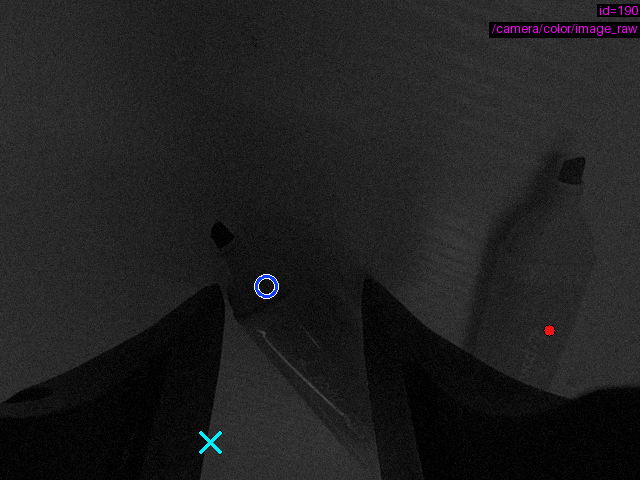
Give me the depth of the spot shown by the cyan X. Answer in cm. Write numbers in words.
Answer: nineteen centimetres
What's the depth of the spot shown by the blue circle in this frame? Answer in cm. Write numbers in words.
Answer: fourteen centimetres
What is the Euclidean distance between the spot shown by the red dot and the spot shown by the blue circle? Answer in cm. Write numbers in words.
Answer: eight centimetres
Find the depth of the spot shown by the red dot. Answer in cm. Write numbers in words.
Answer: fourteen centimetres
